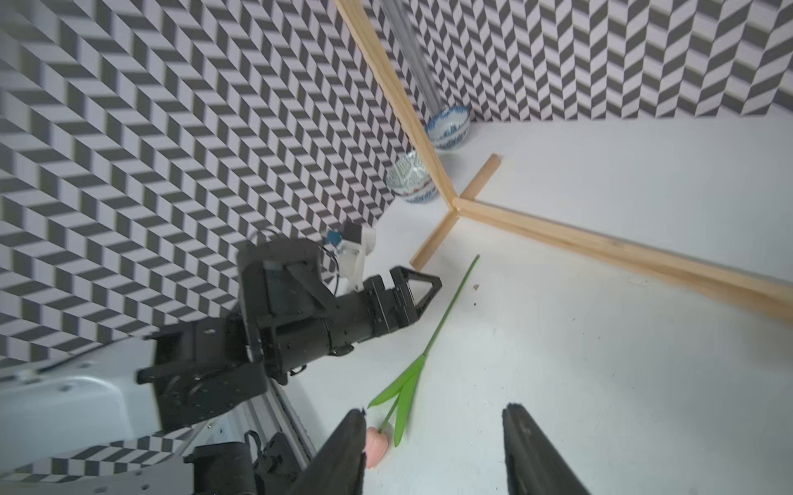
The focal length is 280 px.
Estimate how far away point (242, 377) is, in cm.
22.2
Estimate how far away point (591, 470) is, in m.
0.262
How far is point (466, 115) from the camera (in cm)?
64.1
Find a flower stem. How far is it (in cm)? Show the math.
Position in the image: (425, 353)
Edge pixels: (424, 355), (478, 254)
Apparent size = √((478 - 424)² + (355 - 254)²) = 115 px
Physical size ≈ 17.3 cm
Distance from the camera = focal length × physical size / apparent size = 280 × 17.3 / 115 = 42.1 cm
